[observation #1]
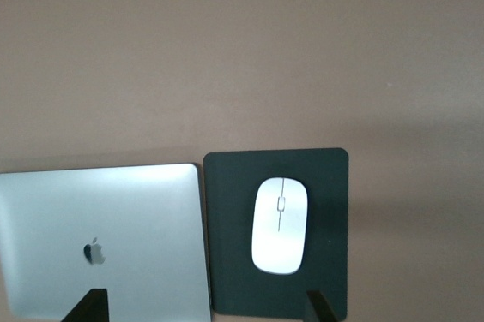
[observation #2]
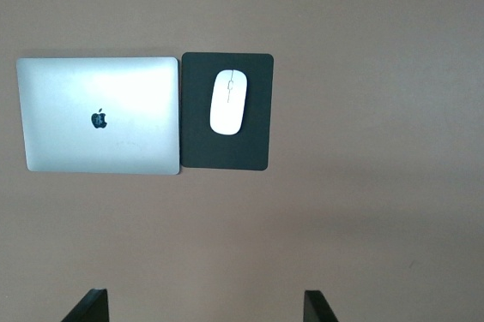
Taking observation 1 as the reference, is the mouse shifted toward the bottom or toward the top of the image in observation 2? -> Toward the top
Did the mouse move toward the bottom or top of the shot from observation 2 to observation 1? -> Bottom
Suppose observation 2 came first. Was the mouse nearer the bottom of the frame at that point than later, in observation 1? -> No
